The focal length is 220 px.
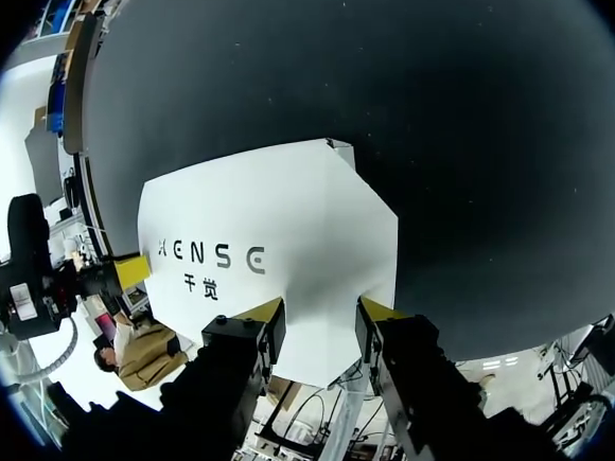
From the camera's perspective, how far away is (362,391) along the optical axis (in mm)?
803

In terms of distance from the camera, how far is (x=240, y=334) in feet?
0.241

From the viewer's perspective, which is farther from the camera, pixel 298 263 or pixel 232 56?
pixel 232 56

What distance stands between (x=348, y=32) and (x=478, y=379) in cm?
194.8

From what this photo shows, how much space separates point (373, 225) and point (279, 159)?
0.191 ft

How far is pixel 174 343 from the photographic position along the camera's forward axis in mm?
1672

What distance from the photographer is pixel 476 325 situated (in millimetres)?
138

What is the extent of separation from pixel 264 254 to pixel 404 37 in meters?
0.158

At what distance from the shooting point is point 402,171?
0.411 feet

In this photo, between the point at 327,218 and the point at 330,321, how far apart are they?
0.170ft

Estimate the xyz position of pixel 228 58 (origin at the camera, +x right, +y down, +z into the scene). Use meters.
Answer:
(-0.071, -0.144, 0.140)

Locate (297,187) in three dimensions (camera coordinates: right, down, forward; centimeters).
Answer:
(-0.5, -2.1, 10.6)

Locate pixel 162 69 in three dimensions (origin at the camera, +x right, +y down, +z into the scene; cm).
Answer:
(-17.9, -18.8, 17.2)

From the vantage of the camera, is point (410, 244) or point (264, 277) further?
point (410, 244)

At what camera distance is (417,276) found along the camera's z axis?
0.477ft

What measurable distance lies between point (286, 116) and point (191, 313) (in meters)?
0.172

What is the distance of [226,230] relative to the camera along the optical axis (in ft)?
0.423

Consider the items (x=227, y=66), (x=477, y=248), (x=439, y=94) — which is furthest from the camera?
(x=227, y=66)

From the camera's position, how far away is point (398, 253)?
0.478 ft

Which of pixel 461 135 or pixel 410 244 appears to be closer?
pixel 461 135

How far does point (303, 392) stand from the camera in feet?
4.774

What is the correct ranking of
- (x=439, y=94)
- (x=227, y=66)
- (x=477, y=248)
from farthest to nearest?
1. (x=227, y=66)
2. (x=477, y=248)
3. (x=439, y=94)

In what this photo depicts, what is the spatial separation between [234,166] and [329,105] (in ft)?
0.234
